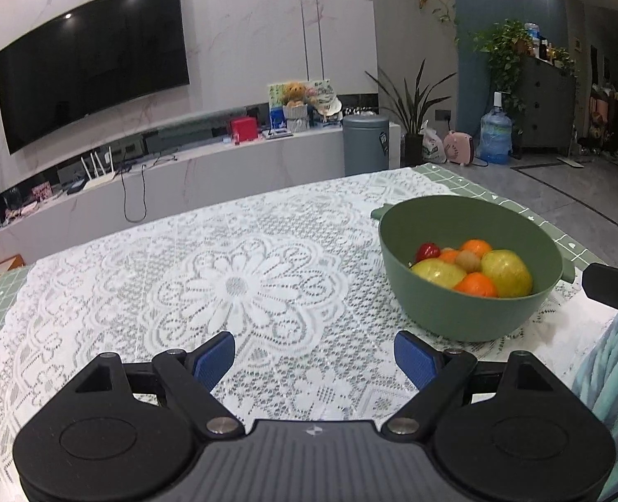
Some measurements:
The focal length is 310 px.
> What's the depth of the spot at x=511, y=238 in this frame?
0.317 m
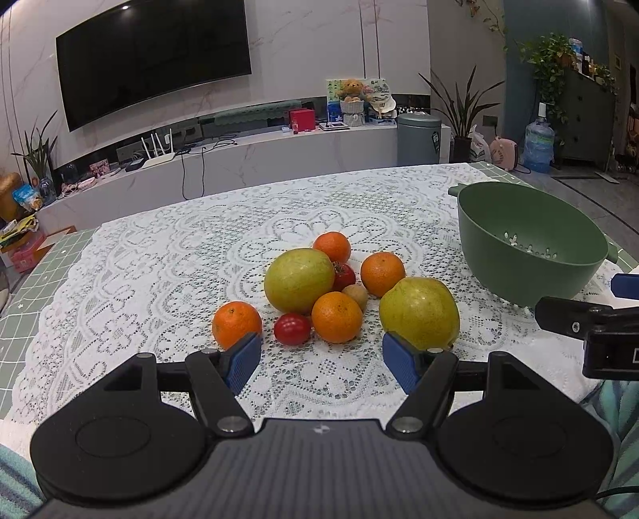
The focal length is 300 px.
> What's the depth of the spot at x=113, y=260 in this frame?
0.425 m
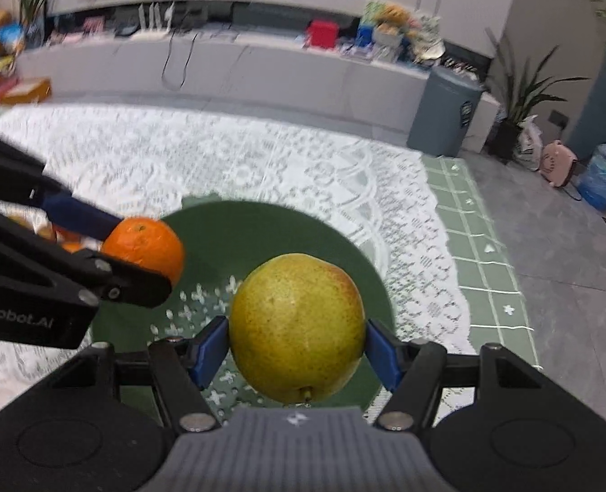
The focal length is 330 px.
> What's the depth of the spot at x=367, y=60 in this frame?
1.398 m
